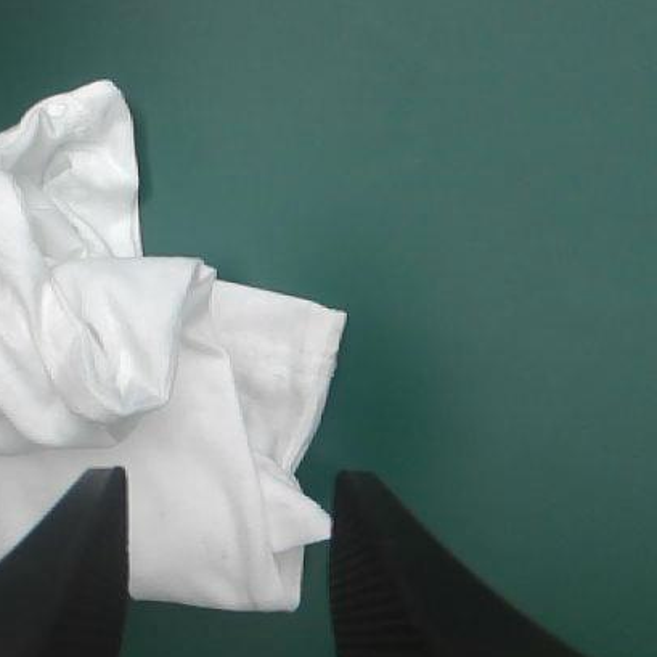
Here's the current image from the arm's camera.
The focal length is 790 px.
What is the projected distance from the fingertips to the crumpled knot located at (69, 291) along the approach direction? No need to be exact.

13cm.

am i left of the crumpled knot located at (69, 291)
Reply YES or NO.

NO.

